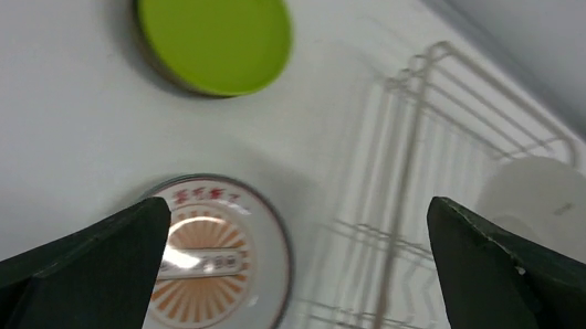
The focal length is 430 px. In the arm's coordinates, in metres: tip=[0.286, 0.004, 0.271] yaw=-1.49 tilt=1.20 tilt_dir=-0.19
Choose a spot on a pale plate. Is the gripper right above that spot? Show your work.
Pale plate: at (225, 278)
Spot straight below the gripper: (127, 231)
Gap right in the picture ≈ 0.089 m
Gap up in the picture ≈ -0.040 m
Picture right, in the arm's axes = (cos(yaw), sin(yaw)) = (cos(-1.49), sin(-1.49)) = (0.081, -0.997)
Picture up, in the arm's axes = (-sin(yaw), cos(yaw)) = (0.997, 0.081)
Move = gap right * picture right + gap up * picture up = 0.089 * (0.081, -0.997) + (-0.040) * (0.997, 0.081) = (-0.033, -0.092) m
New position = tip + move = (0.286, 0.004) + (-0.033, -0.092) = (0.253, -0.088) m
Distance to move = sqrt((-0.033)^2 + (-0.092)^2) = 0.098 m
Lined up (within 0.02 m)? 0.098 >= 0.02, so no
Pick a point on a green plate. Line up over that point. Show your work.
Green plate: at (215, 25)
Spot straight below the gripper: (127, 231)
Gap right in the picture ≈ 0.058 m
Gap up in the picture ≈ 0.200 m
Picture right, in the arm's axes = (cos(yaw), sin(yaw)) = (cos(-1.49), sin(-1.49)) = (0.081, -0.997)
Picture up, in the arm's axes = (-sin(yaw), cos(yaw)) = (0.997, 0.081)
Move = gap right * picture right + gap up * picture up = 0.058 * (0.081, -0.997) + 0.200 * (0.997, 0.081) = (0.204, -0.042) m
New position = tip + move = (0.286, 0.004) + (0.204, -0.042) = (0.490, -0.038) m
Distance to move = sqrt(0.204^2 + (-0.042)^2) = 0.208 m
Lined up already (within 0.02 m)? 0.208 >= 0.02, so no
